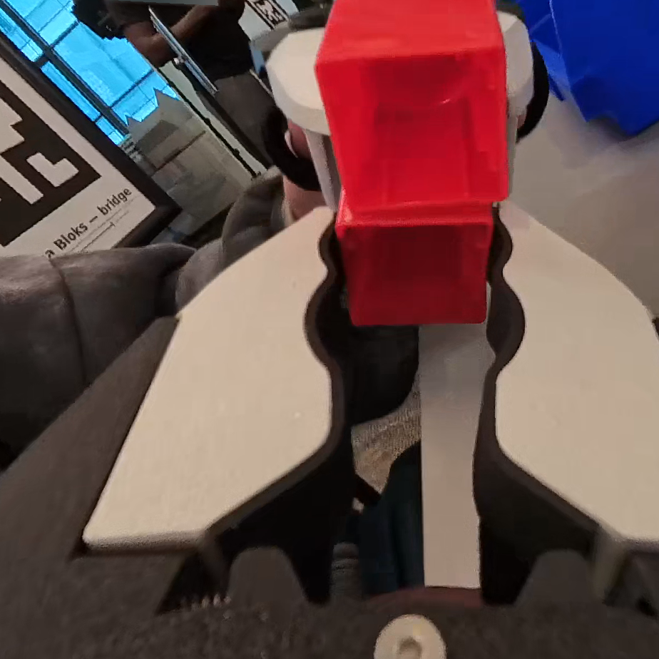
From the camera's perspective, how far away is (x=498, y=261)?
0.118 m

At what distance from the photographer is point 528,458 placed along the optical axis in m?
0.070

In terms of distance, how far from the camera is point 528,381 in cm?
8.0

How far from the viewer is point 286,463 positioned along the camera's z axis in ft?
0.243

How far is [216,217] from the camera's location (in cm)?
488.0

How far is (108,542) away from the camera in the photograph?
0.070m

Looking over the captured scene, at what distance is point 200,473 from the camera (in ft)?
0.244
